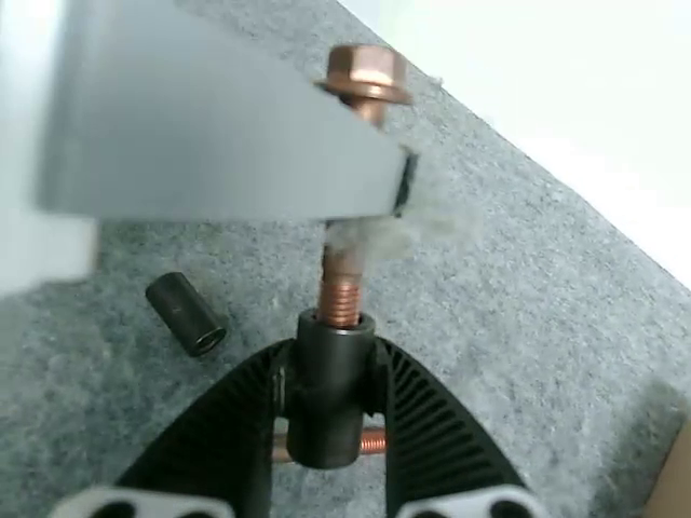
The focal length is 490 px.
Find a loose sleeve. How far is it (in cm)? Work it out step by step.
Pixel: (185, 313)
Opposite edges: (159, 277), (213, 348)
Apparent span = sqrt((213 - 159)**2 + (348 - 277)**2) = 89 px
Actual span ~ 3.8 cm
Distance = focal length * actual span / apparent span = 490 * 3.8 / 89 = 20.9 cm
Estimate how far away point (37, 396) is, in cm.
17.0
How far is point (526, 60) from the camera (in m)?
0.429
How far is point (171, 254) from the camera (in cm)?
22.7
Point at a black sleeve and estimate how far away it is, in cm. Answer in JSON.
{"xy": [327, 400], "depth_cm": 10.8}
